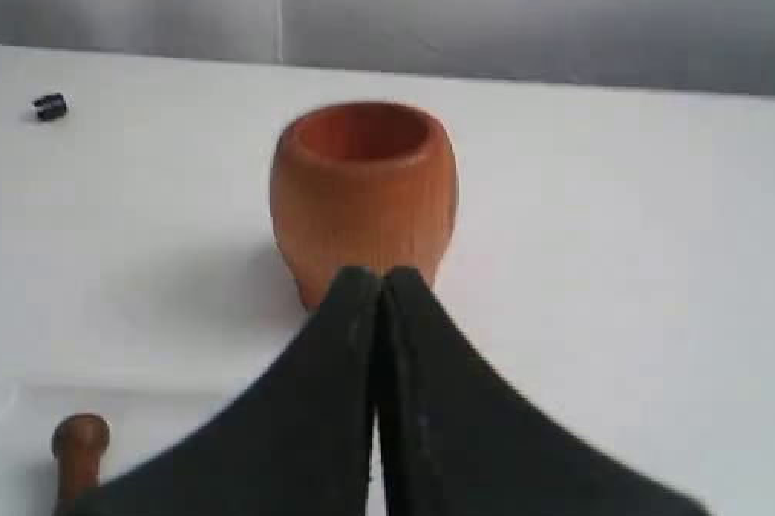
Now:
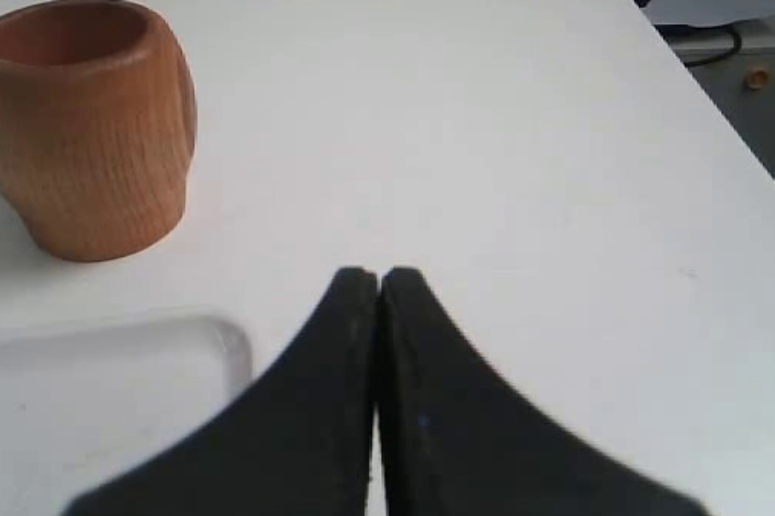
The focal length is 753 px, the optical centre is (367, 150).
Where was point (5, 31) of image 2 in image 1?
[309, 122]
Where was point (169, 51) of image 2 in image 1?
[445, 156]
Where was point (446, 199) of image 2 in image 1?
[698, 328]
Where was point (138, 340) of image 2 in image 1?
hidden
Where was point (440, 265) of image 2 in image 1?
[689, 399]
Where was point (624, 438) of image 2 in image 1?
out of view
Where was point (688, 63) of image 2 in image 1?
out of view
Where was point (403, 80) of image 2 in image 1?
[654, 193]
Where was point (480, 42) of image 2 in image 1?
[741, 161]
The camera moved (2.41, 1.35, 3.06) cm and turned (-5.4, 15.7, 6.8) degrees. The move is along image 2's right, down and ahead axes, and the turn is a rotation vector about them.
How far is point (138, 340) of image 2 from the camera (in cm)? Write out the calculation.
Same point in image 1: hidden, so can't triangulate
Estimated depth ≈ 34.3 cm
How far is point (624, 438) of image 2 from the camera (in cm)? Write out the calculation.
Same point in image 1: out of view, so can't triangulate
Estimated depth ≈ 30.6 cm
